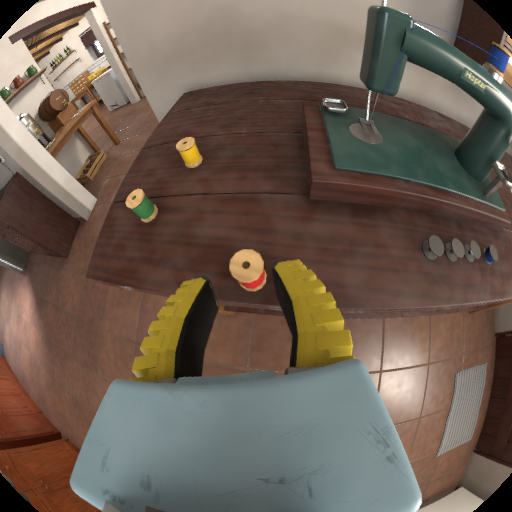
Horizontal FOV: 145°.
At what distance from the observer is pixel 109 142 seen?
6.350 feet

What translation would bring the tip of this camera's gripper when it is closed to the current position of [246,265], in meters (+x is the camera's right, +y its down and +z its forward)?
(-0.001, -0.014, 0.059)

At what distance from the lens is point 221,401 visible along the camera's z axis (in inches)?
1.56

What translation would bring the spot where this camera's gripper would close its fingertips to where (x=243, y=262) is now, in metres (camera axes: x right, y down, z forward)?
(-0.003, -0.018, 0.049)

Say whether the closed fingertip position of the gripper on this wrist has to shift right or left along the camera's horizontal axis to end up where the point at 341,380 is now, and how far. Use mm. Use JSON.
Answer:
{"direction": "right", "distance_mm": 29}

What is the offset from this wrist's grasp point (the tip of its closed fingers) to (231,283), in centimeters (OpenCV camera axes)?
(-1.9, 0.8, 8.8)

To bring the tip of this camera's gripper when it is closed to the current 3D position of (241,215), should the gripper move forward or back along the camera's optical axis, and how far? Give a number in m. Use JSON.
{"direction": "forward", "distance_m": 0.120}

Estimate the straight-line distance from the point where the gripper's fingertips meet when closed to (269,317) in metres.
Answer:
0.863

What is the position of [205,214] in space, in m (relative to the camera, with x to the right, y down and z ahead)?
(-0.069, -0.057, 0.266)

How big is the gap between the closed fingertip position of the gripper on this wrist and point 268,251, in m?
0.104

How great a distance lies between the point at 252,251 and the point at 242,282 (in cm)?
3.1

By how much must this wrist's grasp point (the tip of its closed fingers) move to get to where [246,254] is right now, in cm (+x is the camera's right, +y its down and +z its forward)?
(0.0, -2.5, 5.1)

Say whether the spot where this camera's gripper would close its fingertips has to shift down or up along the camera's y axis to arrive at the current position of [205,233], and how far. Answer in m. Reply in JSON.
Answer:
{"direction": "up", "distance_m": 0.053}

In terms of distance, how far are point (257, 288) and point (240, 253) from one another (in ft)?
0.159

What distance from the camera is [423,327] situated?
0.803m

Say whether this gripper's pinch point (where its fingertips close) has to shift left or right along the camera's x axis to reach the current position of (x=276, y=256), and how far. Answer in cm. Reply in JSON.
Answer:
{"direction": "right", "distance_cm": 3.2}

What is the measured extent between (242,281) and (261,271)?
1.9 cm

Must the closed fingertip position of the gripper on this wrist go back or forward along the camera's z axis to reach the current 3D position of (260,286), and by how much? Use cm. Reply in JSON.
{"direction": "forward", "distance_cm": 7.8}

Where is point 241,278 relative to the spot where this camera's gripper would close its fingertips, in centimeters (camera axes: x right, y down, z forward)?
(-0.5, -0.3, 4.3)

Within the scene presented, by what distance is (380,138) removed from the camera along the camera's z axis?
0.756 ft
